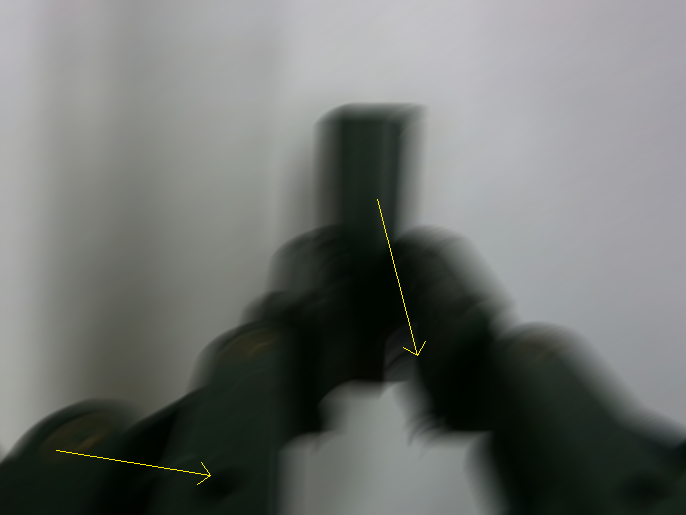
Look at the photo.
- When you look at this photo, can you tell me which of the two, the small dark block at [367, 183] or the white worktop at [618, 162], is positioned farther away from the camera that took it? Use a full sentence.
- Comparing the small dark block at [367, 183] with the white worktop at [618, 162], the object at greater depth is the white worktop.
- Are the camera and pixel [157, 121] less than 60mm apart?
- Nope.
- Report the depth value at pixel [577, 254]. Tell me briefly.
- Pixel [577, 254] lies at roughly 134mm from the camera.
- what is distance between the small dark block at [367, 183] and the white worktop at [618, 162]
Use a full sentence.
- The distance of the small dark block at [367, 183] from the white worktop at [618, 162] is about 85mm.
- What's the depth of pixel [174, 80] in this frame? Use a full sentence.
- From where the picture was taken, pixel [174, 80] is about 126mm away.
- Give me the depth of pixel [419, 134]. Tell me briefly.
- The camera is separated from pixel [419, 134] by 129mm.
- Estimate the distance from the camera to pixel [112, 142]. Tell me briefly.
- The distance from the camera to pixel [112, 142] is 128mm.
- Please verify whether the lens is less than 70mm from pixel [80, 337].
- Nope.
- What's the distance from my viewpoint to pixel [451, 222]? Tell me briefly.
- Looking through the camera, pixel [451, 222] is about 132mm away.
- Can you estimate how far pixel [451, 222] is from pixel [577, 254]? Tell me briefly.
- Straight-line distance, pixel [577, 254] to pixel [451, 222]: 37mm.
